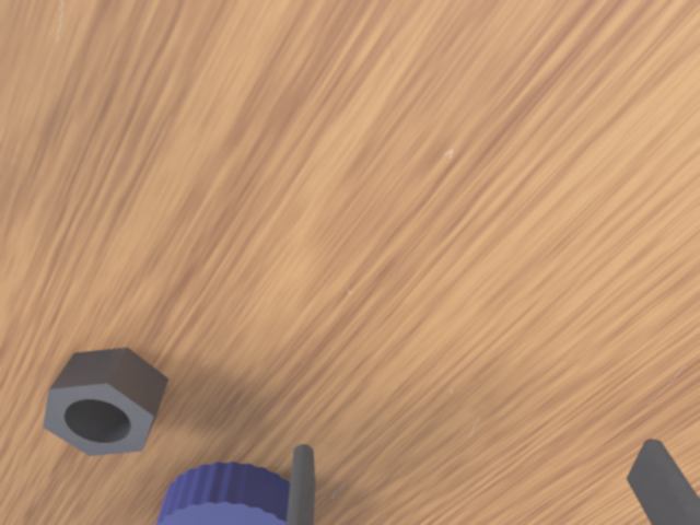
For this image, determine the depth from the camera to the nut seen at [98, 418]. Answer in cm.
Close to 16.8 centimetres.
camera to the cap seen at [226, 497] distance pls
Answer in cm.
It's 18.1 centimetres away.
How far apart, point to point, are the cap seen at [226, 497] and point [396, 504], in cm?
The distance is about 7.6 centimetres.
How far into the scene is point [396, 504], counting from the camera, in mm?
It's about 212 millimetres away.
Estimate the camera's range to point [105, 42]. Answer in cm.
The depth is 11.4 centimetres.
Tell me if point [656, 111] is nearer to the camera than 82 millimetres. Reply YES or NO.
NO
